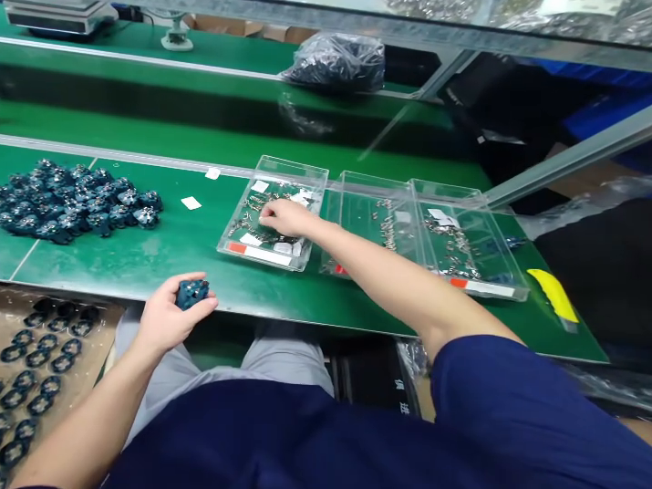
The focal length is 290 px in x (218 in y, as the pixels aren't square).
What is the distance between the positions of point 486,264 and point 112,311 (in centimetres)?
88.4

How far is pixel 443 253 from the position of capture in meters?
0.75

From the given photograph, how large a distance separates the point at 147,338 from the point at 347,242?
313 millimetres

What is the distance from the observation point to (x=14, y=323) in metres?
0.54

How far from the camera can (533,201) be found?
1736 mm

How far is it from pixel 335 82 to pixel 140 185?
798mm

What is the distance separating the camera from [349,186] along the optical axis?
768mm

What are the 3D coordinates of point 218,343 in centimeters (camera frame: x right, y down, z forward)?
(-39.1, 50.1, 105.3)

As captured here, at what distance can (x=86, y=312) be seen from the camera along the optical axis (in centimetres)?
63.2

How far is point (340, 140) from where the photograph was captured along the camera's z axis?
138.1cm

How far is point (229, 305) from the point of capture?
471mm

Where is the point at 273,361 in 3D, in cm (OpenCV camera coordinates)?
(-11.4, 33.3, 64.7)

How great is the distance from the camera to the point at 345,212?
71.5 centimetres

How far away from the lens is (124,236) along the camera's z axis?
451mm

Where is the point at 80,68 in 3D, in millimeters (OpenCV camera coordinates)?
(-933, -946, 817)
